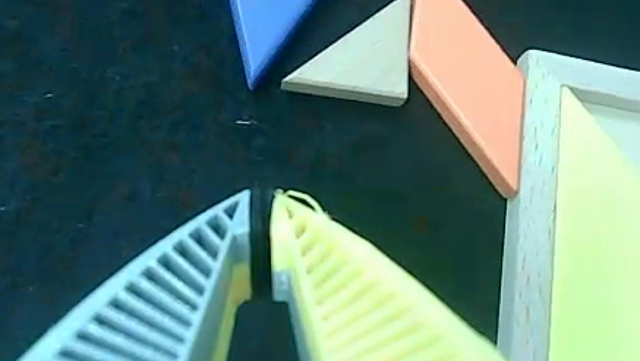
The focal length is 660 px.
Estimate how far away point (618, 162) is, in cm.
19.0
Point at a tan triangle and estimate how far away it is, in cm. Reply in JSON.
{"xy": [362, 68], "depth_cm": 18.8}
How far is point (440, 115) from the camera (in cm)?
19.2
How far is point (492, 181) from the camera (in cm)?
18.7
